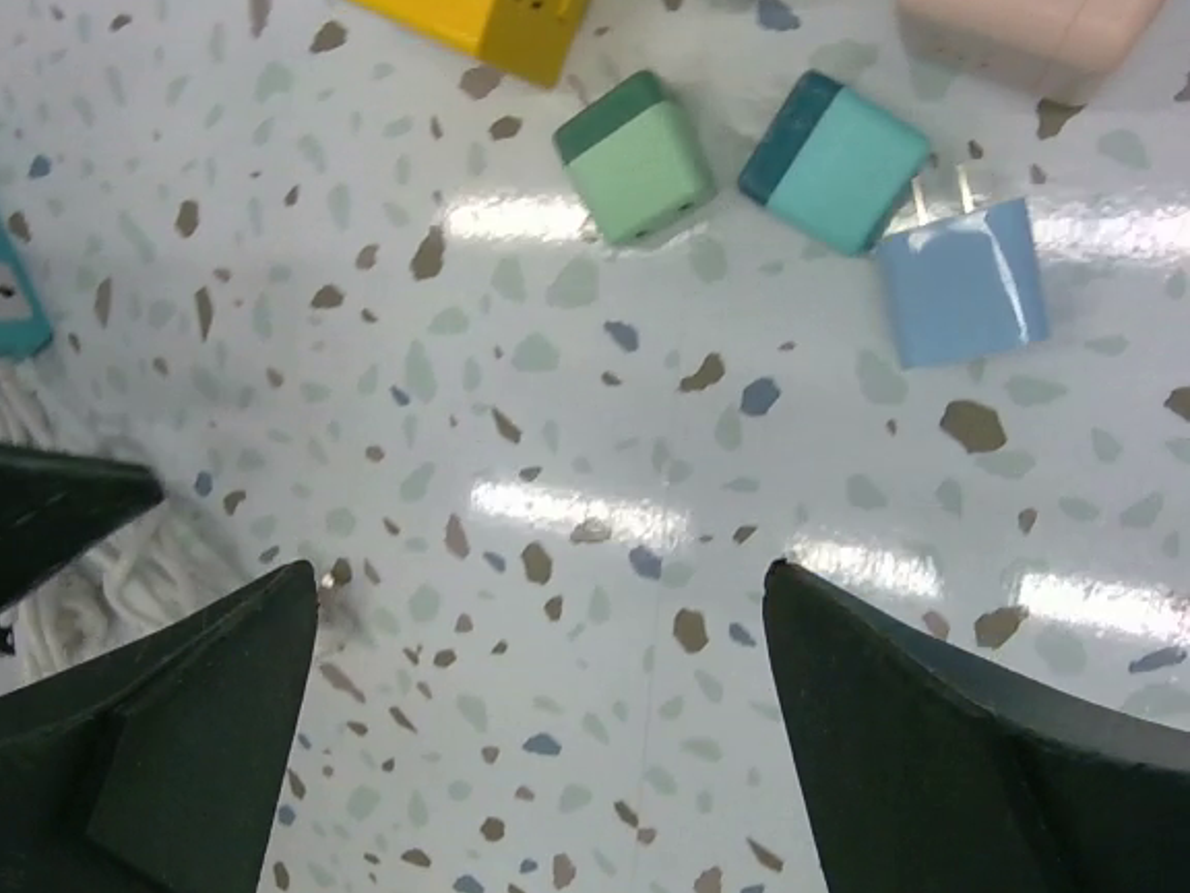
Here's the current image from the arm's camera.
Prompt: In this frame rotated by 180 degrees, is the light blue plug to the right or left of the green block @ 637,160?
Response: Left.

Prompt: With image rows numbered from the top starting at zero, is the row number of the light blue plug smaller than that of the yellow socket cube @ 478,15?
Response: No.

Prompt: If you pull the light blue plug toward the centre of the photo, on which side of it are you, right or left?
Response: Left.

Prompt: Suppose a robot drags the teal block @ 835,160 a little to the right. Relative to the image, is that toward the centre or away from the centre?
Response: Away from the centre.

Prompt: Turning the image 90 degrees clockwise, in which half would the teal block @ 835,160 land, top or bottom?
Response: Bottom.

